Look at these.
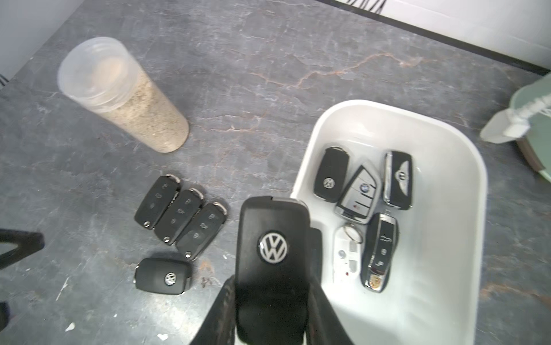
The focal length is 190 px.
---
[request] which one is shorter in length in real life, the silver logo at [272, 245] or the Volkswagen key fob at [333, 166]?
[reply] The silver logo
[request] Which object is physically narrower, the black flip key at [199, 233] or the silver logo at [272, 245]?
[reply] The silver logo
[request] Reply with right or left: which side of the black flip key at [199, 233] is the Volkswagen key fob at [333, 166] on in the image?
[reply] Right
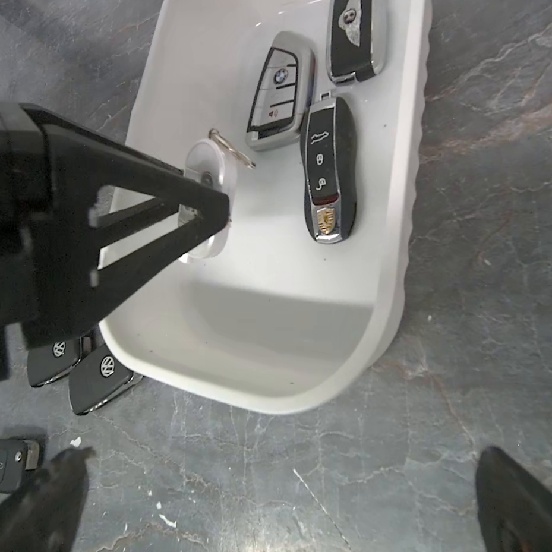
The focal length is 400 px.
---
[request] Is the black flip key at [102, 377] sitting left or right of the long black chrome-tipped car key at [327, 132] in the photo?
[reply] Left
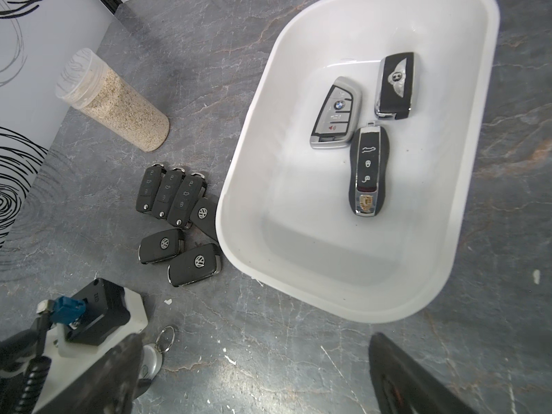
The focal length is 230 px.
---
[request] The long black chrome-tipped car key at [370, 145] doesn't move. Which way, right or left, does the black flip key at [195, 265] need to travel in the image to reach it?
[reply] Right
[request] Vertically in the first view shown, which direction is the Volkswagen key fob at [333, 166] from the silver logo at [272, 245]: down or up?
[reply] Up
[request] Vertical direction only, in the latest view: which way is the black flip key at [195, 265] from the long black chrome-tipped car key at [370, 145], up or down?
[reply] Down
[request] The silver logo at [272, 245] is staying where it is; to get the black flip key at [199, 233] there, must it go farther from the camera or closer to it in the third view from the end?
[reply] Closer
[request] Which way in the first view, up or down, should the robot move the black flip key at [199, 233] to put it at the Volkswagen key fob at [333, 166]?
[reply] Up
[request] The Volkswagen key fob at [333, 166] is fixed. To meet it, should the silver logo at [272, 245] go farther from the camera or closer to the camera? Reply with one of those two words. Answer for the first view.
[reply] Farther
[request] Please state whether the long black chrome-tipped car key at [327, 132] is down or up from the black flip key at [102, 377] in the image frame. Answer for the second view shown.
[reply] Up
